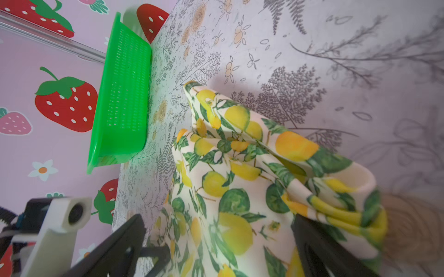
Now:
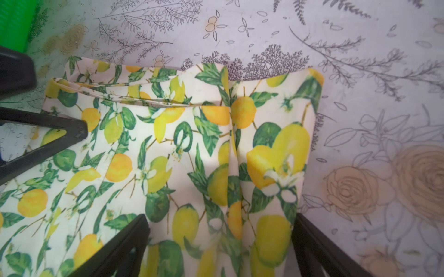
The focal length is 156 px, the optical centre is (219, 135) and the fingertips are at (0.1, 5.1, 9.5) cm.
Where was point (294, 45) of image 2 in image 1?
[297, 60]
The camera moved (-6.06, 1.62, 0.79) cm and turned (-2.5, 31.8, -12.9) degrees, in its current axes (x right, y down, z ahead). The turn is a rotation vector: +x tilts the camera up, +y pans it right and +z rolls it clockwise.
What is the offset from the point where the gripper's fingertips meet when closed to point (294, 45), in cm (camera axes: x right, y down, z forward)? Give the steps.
In image 1: (297, 60)
Lens distortion: small
Without the rotation = (297, 60) rotated by (2.5, -31.8, 12.9) degrees = (219, 70)
Shift in x = 219 - 294 = -75 px
Pixels from centre = 219 - 219 = 0 px
Depth = (focal length · move right - pixels from centre · move ahead) / shift = (156 · (-6.06) - 0 · 0.79) / (-75) = (-945.36 - 0) / (-75) = -945.36 / (-75) = 12.6 cm
Right of the camera ≈ 6.1 cm
Down from the camera ≈ -6.9 cm
From the fingertips = (right, down, depth) - fingertips = (6.1, -6.9, 12.6) - (0.1, 5.1, 9.5) = (6.0, -12.0, 3.1) cm
Would closing now pinch that exact spot? no
